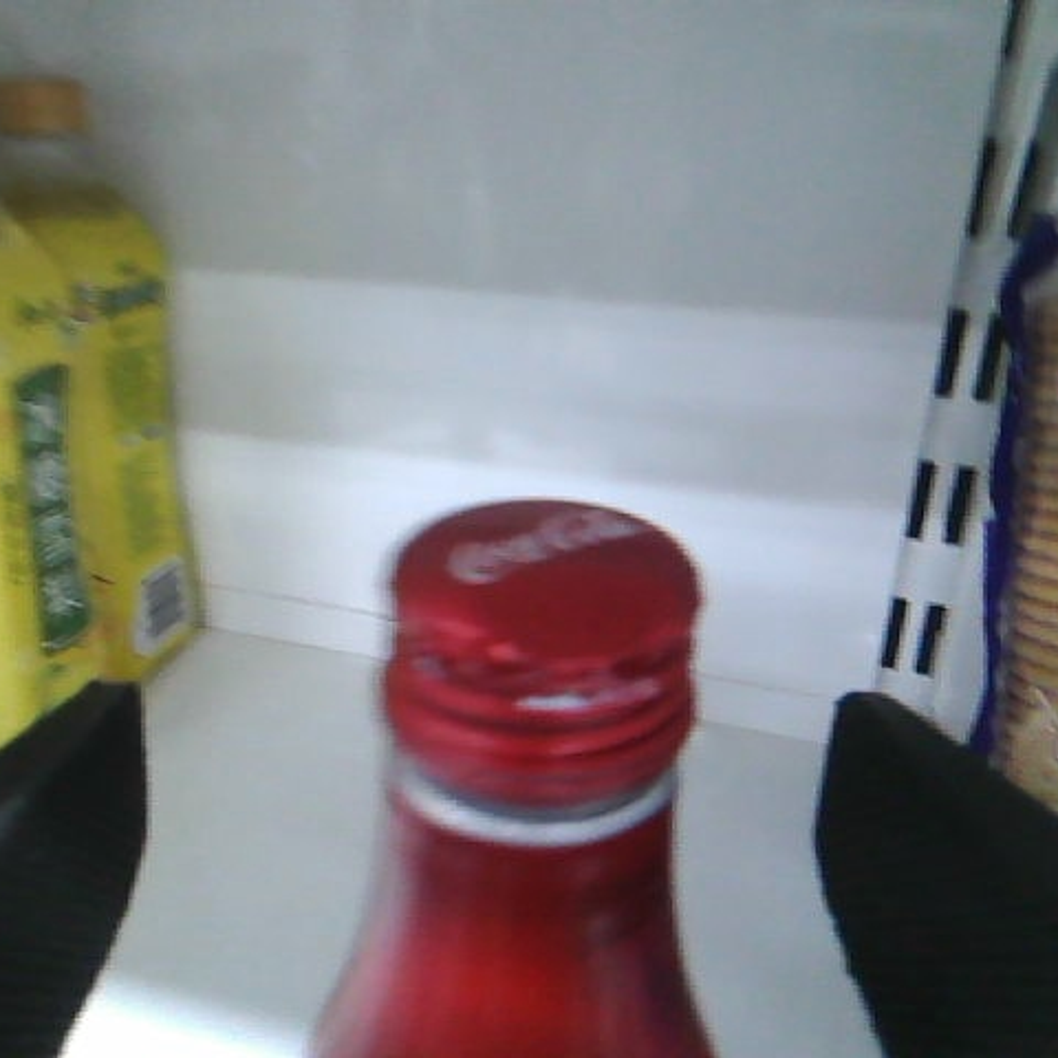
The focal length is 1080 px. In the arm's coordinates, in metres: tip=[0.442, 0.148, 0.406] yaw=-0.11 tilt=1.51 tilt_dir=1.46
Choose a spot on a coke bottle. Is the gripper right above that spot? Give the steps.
Coke bottle: at (516, 937)
Where the gripper would land: (501, 765)
Error right in the picture ~ 0.001 m
Error up in the picture ~ -0.020 m
Picture right, in the arm's axes = (cos(yaw), sin(yaw)) = (cos(-0.11), sin(-0.11)) = (0.994, -0.110)
Picture up, in the arm's axes = (-sin(yaw), cos(yaw)) = (0.110, 0.994)
Move = error right * picture right + error up * picture up = 0.001 * (0.994, -0.110) + (-0.020) * (0.110, 0.994) = (-0.001, -0.020) m
Goal = tip + move = (0.442, 0.148) + (-0.001, -0.020) = (0.441, 0.128) m
Length of the move = sqrt((-0.001)**2 + (-0.020)**2) = 0.02002 m
Lined up (within 0.02 m)? 0.02002 >= 0.02, so no
